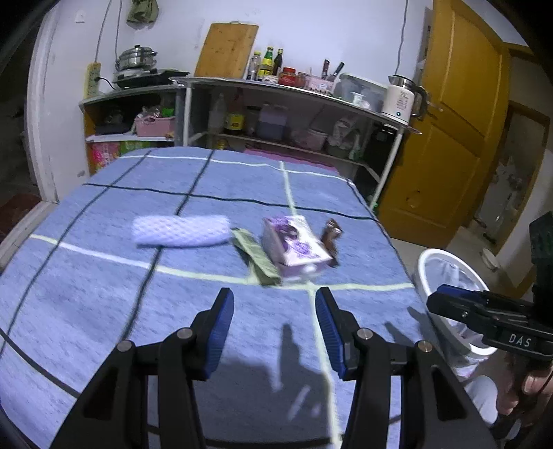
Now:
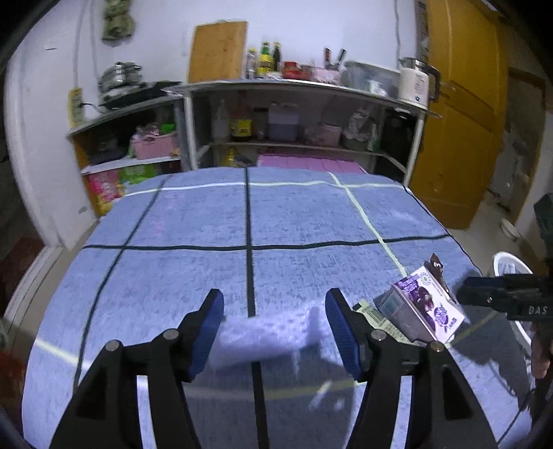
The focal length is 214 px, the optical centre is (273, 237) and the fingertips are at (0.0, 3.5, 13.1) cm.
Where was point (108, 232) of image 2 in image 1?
[101, 177]
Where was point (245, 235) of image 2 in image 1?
[190, 188]
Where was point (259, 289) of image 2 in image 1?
[182, 215]
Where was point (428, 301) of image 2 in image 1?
[292, 235]
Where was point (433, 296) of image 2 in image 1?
[301, 235]
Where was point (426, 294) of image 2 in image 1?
[293, 231]
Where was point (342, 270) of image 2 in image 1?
[245, 215]
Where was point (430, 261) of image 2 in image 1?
[327, 224]
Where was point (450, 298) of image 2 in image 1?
[321, 243]
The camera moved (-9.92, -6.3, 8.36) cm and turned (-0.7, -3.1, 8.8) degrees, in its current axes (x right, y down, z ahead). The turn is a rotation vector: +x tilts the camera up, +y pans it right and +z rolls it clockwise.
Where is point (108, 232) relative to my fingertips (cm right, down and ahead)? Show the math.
Same point in image 1: (101, 177)
Lens distortion: too large to triangulate
Estimated depth ≈ 24.0 cm
Right of the camera ≈ -24.0 cm
Down from the camera ≈ -0.7 cm
Offset = (right, down, depth) - fingertips = (-24.0, -0.7, 24.0) - (0.0, 3.5, 13.1) = (-24.0, -4.2, 10.9) cm
Between the fingers? no
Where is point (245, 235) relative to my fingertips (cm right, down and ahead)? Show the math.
Same point in image 1: (190, 188)
Lens distortion: too large to triangulate
Estimated depth ≈ 25.2 cm
Right of the camera = (x - centre x) · depth / focal length = (245 - 273) · 25.2 / 214 = -3.3 cm
Down from the camera = (y - centre y) · depth / focal length = (235 - 237) · 25.2 / 214 = -0.2 cm
Offset = (right, down, depth) - fingertips = (-3.3, -0.2, 25.2) - (0.0, 3.5, 13.1) = (-3.3, -3.7, 12.1) cm
Between the fingers? no
